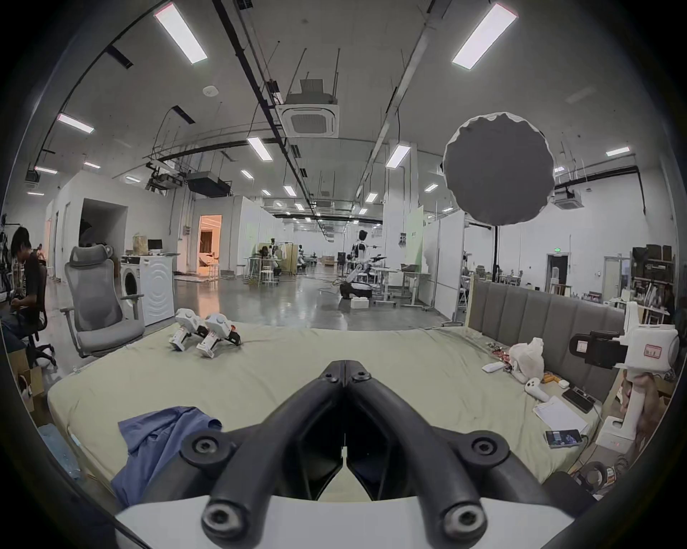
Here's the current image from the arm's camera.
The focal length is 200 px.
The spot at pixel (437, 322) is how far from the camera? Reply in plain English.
The image puts the spot at pixel (437, 322) at a depth of 2.907 m.
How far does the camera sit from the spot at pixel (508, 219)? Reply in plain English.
The spot at pixel (508, 219) is at a depth of 1.124 m.
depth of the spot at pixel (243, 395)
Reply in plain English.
From the look of it, the spot at pixel (243, 395) is 0.517 m from the camera.
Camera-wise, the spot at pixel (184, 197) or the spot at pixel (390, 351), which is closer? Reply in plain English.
Between the spot at pixel (184, 197) and the spot at pixel (390, 351), the lens is nearest to the spot at pixel (390, 351).
